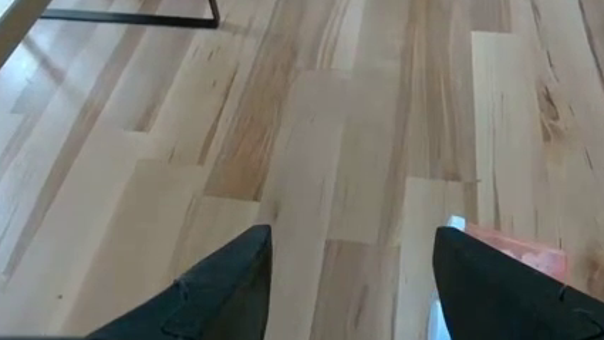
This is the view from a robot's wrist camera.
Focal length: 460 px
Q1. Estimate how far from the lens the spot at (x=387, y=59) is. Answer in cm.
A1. 34.6 cm

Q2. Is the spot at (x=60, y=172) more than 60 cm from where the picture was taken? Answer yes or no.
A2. no

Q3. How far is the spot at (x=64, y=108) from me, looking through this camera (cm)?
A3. 34.3 cm

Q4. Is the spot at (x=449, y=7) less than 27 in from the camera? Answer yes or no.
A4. yes

